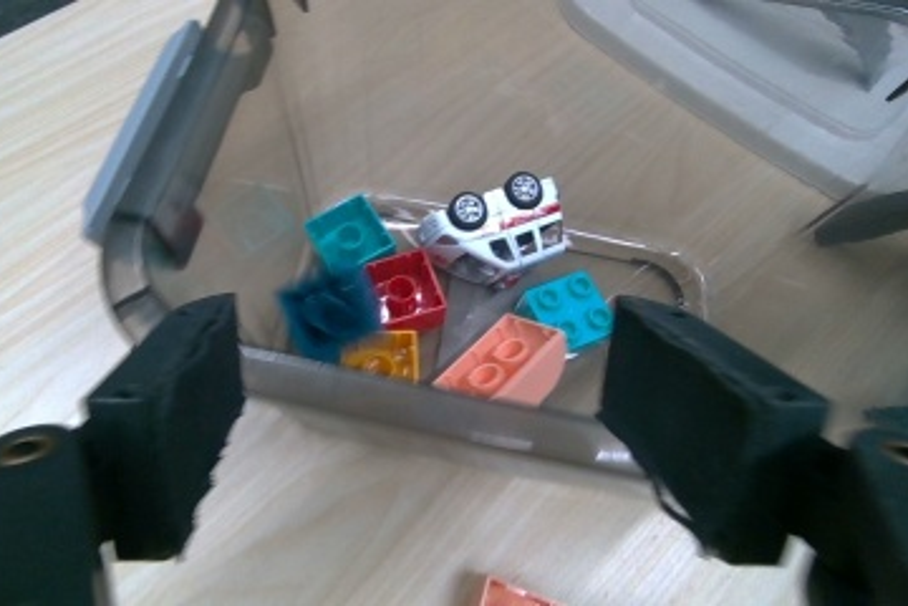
* **length (the small white toy car located at (495, 233)) (cm):** 6.0
* **the small white toy car located at (495, 233) - width (cm):** 3.8
